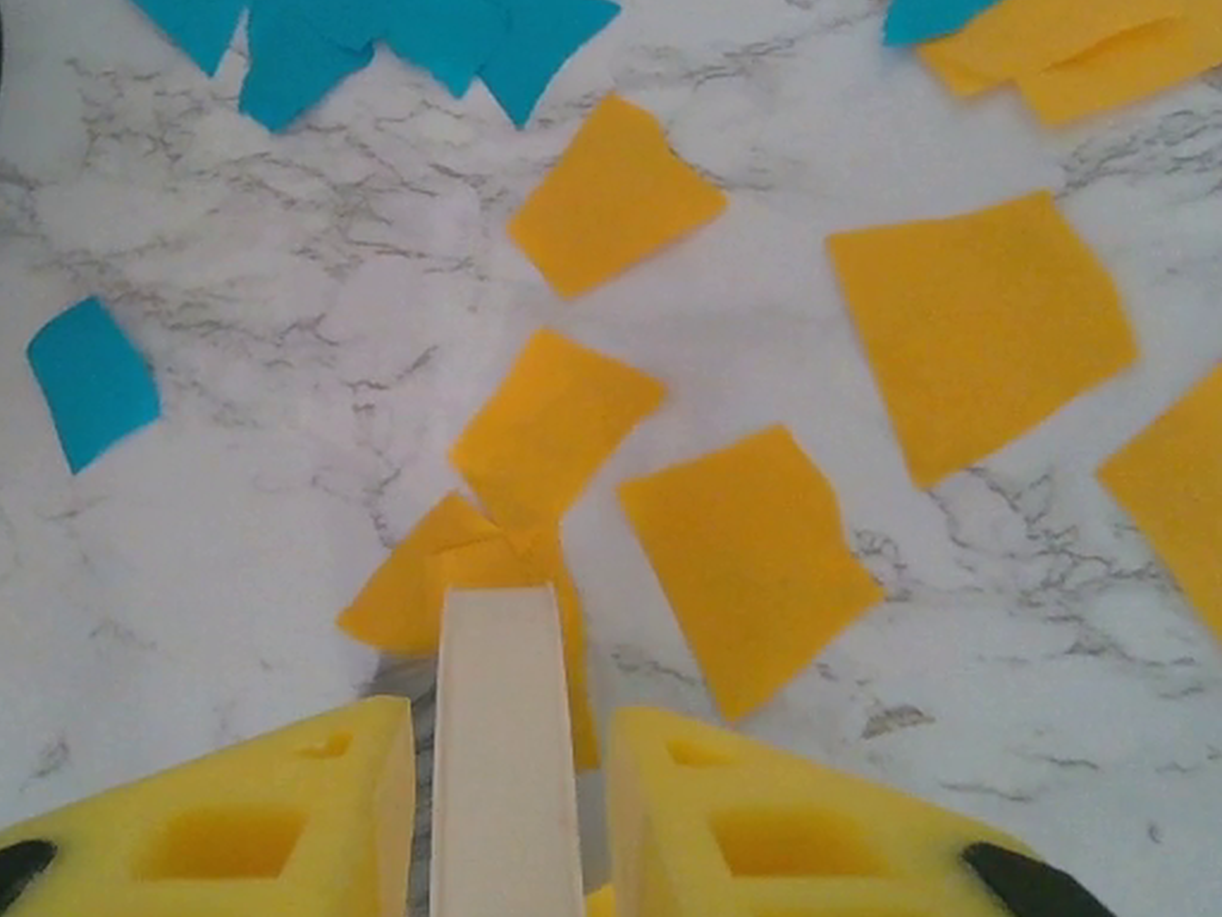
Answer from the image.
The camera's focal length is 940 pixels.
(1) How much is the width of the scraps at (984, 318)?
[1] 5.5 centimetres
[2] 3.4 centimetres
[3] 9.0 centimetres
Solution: 1
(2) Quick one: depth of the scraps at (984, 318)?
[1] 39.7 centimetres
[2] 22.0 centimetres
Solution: 2
